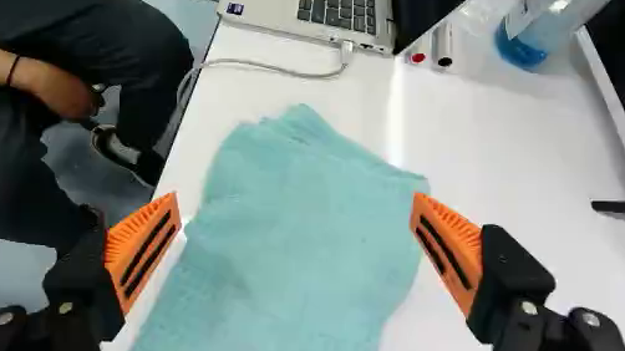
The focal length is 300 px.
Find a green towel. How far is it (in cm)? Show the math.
Position in the image: (291, 275)
Opposite edges: (188, 241), (382, 325)
Size in the image = sqrt((382 - 188)**2 + (325 - 241)**2) = 211 px
Real size ~ 15.6 cm
Distance = focal length * real size / size in the image = 300 * 15.6 / 211 = 22.2 cm
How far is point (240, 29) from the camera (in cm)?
35.9
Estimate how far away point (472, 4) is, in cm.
46.2
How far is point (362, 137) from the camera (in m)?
0.31
